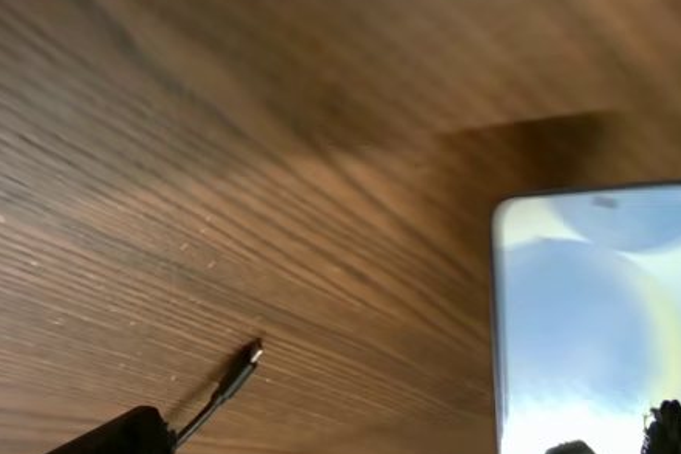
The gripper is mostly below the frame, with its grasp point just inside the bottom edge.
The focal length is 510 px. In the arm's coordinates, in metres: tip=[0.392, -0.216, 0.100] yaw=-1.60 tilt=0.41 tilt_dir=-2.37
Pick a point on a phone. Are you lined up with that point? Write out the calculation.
Phone: pixel (605, 290)
Spot straight below the gripper: (320, 153)
Gap right in the image ~ 0.078 m
Gap up in the image ~ -0.027 m
Image right, in the arm's axes = (cos(yaw), sin(yaw)) = (cos(-1.60), sin(-1.60)) = (-0.029, -1.000)
Image up, in the arm's axes = (-sin(yaw), cos(yaw)) = (1.000, -0.029)
Move = gap right * image right + gap up * image up = 0.078 * (-0.029, -1.000) + (-0.027) * (1.000, -0.029) = (-0.029, -0.077) m
New position = tip + move = (0.392, -0.216) + (-0.029, -0.077) = (0.363, -0.293) m
Length of the move = sqrt((-0.029)**2 + (-0.077)**2) = 0.082 m
Lined up (within 0.02 m)? 0.082 >= 0.02, so no
